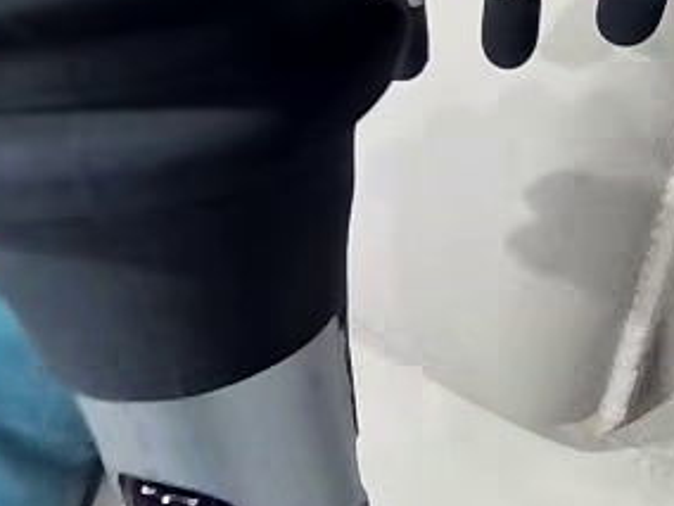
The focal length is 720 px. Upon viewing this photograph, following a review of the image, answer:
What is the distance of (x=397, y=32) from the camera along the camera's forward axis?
6.5cm

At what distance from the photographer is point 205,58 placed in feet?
0.172

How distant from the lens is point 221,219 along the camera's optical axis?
0.059 m

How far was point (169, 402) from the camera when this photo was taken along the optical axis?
6.7cm

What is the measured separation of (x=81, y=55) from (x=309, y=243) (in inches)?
0.94

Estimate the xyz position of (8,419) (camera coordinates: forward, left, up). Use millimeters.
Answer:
(436, 186, -94)

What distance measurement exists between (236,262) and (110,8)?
0.022 meters

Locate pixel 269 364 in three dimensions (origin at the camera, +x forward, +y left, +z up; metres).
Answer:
(0.067, 0.006, -0.010)

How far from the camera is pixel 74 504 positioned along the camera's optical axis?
44.7 centimetres

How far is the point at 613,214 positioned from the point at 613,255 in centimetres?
1.3

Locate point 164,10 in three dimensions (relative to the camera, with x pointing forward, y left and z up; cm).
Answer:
(5.0, 1.2, 1.7)

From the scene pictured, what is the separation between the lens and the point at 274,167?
2.28 inches

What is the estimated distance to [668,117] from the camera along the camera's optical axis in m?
0.211

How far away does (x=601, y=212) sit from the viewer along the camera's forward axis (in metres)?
0.224

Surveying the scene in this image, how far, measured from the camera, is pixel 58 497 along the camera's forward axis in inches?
17.44
